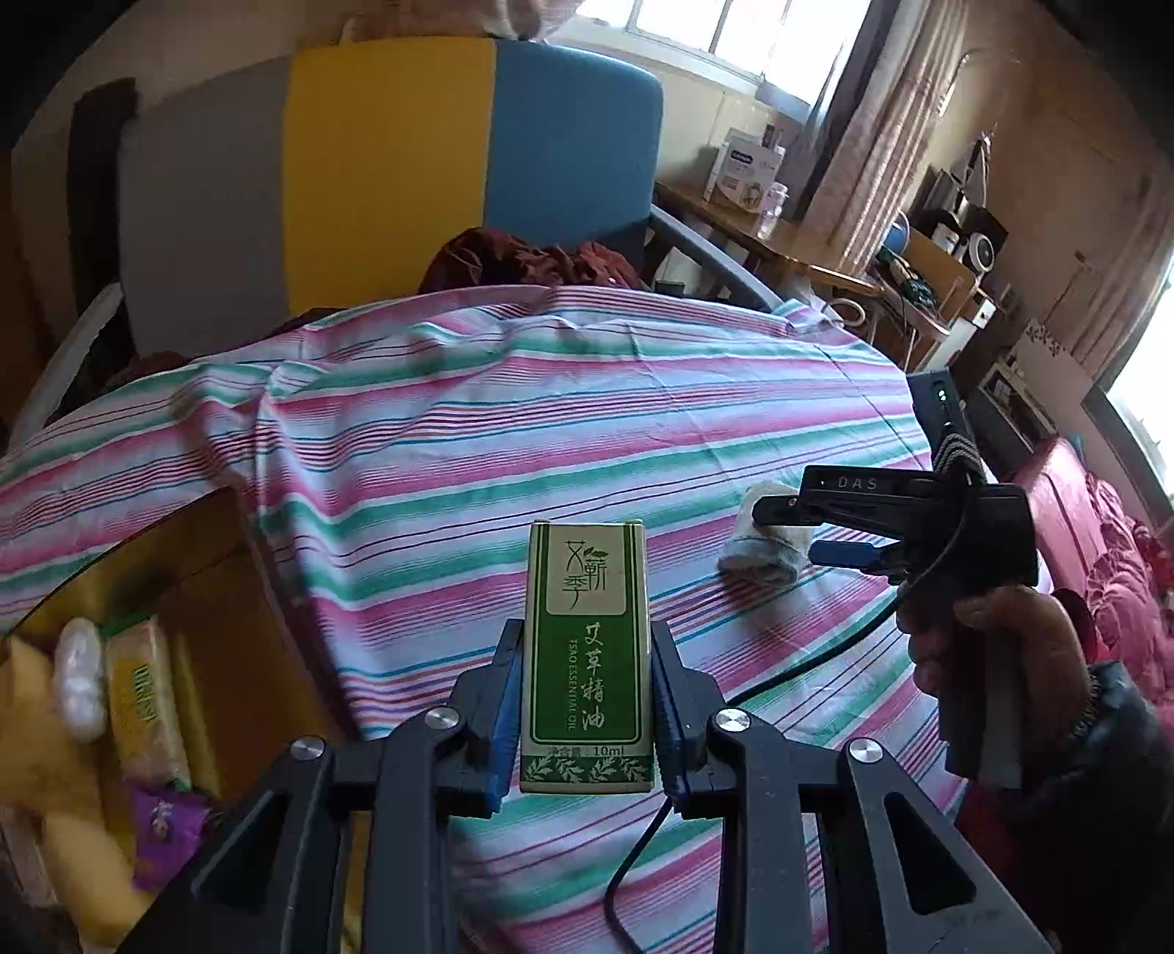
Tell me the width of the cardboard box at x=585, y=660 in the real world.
3.0 cm
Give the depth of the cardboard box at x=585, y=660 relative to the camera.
10.4 cm
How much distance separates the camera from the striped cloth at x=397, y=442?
28.4 cm
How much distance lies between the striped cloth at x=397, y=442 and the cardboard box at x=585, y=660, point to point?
23.5 cm
